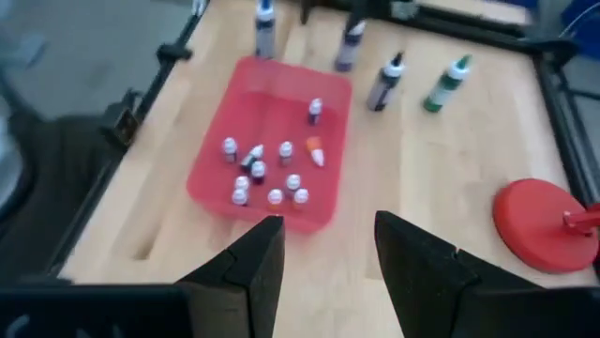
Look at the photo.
lateral correction for the little bottles at <258, 170>: 7.2 cm to the left
lateral gap to the tray at <225, 203>: 11.7 cm to the left
the tray at <225, 203> observed depth: 42.4 cm
